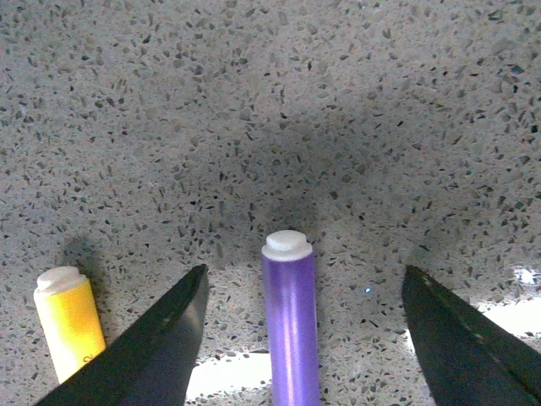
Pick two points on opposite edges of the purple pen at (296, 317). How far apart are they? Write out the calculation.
Real size ≈ 1.5 cm
Edge pixels: (266, 320), (316, 316)
Size in pixels = sqrt((316 - 266)^2 + (320 - 316)^2) = 50 px
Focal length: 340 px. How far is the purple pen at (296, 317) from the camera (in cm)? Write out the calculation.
Distance from the camera = focal length * real size / size in pixels = 340 * 1.5 / 50 = 10.2 cm
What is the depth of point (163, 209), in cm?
10.9
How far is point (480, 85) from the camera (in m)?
0.091
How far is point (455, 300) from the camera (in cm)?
8.4
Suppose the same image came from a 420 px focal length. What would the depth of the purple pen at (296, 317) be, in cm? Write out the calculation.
Distance from the camera = focal length * real size / size in pixels = 420 * 1.5 / 50 = 12.6 cm
